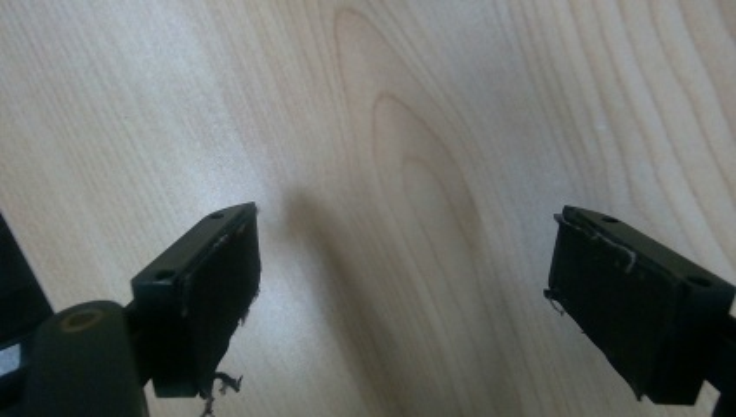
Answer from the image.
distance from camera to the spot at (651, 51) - 12.0 cm
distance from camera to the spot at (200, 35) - 11.5 cm
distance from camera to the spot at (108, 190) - 11.8 cm
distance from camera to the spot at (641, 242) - 7.5 cm
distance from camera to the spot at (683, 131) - 12.2 cm
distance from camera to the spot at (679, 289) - 6.3 cm
